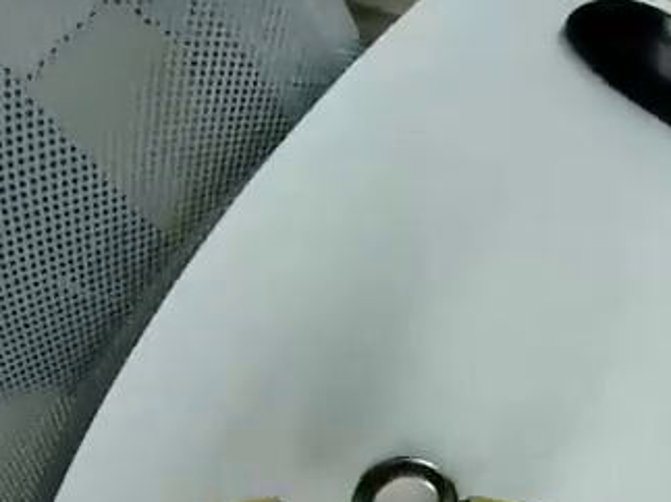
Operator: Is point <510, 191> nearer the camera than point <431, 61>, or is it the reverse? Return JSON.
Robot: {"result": "point <510, 191>"}
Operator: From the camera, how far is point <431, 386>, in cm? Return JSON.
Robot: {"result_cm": 13.9}
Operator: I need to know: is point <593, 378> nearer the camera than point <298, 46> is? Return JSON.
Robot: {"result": true}
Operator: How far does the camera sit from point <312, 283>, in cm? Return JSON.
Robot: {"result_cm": 15.4}
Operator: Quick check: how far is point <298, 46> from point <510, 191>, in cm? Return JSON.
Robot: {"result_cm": 10.7}
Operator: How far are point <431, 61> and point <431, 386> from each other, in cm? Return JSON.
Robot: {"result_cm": 14.1}
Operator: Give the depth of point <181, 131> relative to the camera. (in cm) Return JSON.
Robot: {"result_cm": 16.6}
